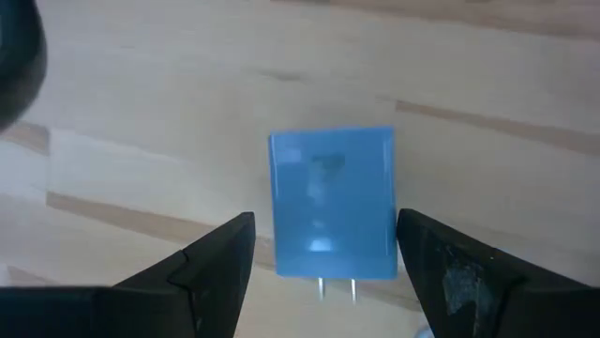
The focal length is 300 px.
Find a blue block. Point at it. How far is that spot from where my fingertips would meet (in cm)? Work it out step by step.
Where the fingertips would meet: at (330, 225), depth: about 11.0 cm
Blue block: at (332, 163), depth: about 9.8 cm
Forward = object depth - fingertip depth = 9.8 - 11.0 = -1.2 cm
Right of the fingertips: about 0.0 cm
Down from the fingertips: about -2.2 cm
Straight-line distance = sqrt(forward^2 + right^2 + down^2) = sqrt((-1.2)^2 + 0.0^2 + (-2.2)^2) = 2.5 cm
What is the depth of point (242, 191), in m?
0.147
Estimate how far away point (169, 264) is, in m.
0.066
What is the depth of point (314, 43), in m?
0.131
